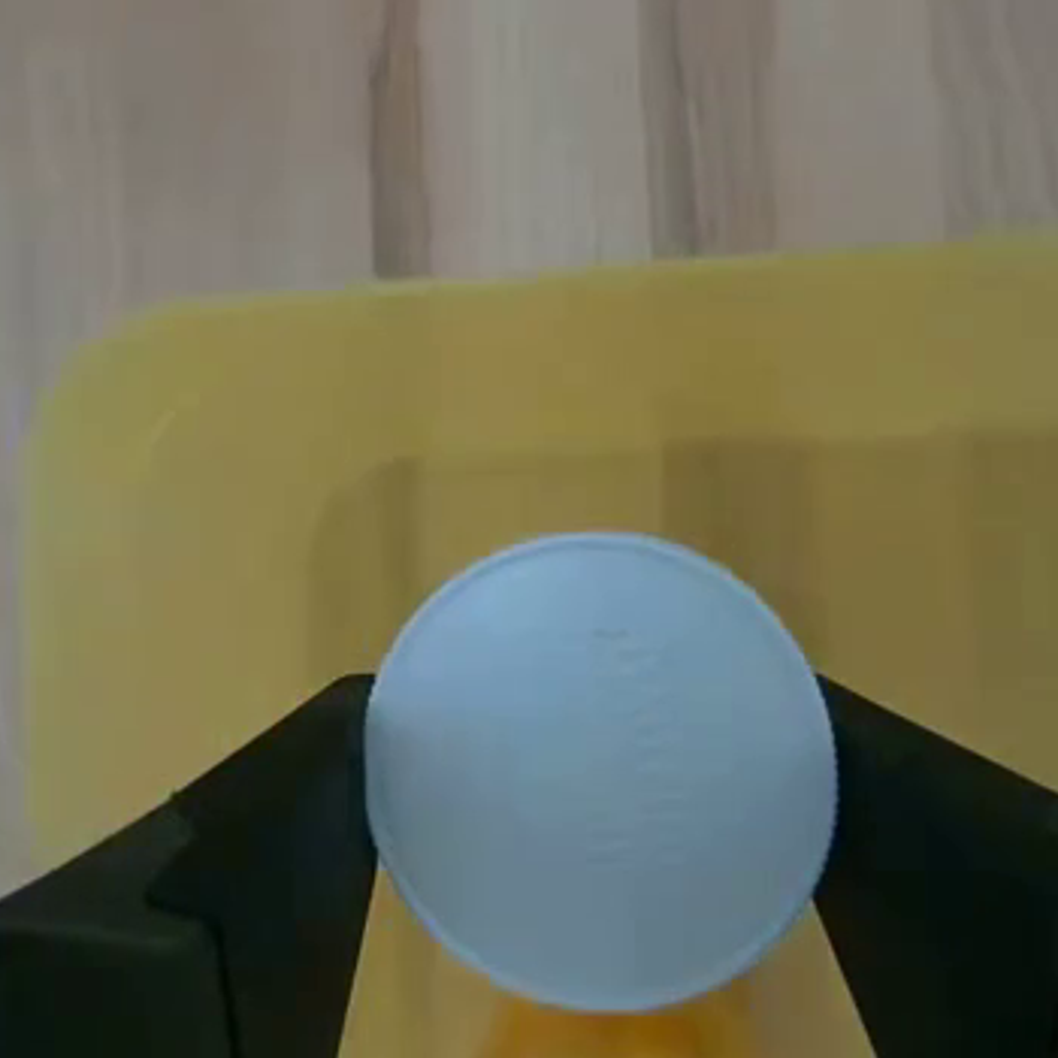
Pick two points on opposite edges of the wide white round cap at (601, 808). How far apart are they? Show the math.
Actual size ≈ 4.5 cm
Endpoints: (601, 536), (601, 1008)
Size in pixels = 1008 - 536 = 472 px
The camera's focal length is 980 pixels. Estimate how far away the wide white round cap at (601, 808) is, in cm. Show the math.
Distance from the camera = focal length · actual size / size in pixels = 980 · 4.5 / 472 = 9.3 cm
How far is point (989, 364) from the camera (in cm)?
15.3
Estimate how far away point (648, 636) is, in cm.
9.0
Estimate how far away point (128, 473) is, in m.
0.17
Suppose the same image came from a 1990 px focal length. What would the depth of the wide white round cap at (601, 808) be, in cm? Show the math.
Distance from the camera = focal length · actual size / size in pixels = 1990 · 4.5 / 472 = 19.0 cm
